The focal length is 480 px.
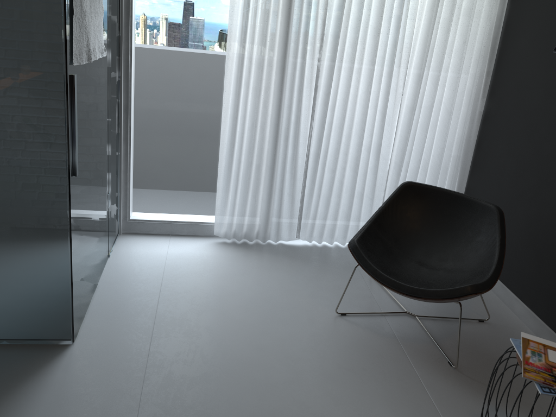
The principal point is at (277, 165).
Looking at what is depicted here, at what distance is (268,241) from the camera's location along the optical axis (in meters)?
3.54

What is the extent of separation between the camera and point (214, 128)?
131 inches

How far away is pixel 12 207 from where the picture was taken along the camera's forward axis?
6.73ft

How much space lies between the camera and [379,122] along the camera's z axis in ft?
11.0

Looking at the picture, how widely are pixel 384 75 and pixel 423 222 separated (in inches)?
40.5

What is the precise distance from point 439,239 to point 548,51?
1.27 metres

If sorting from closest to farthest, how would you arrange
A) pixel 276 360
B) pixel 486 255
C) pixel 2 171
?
pixel 2 171 → pixel 276 360 → pixel 486 255

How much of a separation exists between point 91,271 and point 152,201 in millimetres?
915

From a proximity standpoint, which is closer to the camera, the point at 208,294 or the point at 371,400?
the point at 371,400

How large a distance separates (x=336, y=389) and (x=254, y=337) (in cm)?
50

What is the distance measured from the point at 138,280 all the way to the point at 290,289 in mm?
918

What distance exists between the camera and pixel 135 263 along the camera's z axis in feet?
10.0

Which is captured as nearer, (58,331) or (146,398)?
(146,398)

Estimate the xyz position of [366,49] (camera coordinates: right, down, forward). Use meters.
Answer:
(0.60, -0.78, 3.22)

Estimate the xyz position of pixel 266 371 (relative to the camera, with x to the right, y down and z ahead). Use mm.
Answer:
(-55, 965, 2246)

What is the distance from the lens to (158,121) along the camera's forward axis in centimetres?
327

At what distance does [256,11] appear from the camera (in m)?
3.01

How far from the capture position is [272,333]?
8.27 ft

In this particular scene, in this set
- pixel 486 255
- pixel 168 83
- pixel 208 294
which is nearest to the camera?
pixel 486 255

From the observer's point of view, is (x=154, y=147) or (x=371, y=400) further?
(x=154, y=147)

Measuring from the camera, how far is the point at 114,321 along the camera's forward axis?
2.48m

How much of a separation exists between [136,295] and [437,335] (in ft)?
5.58

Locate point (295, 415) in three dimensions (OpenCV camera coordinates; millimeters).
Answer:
(74, 1050, 2015)
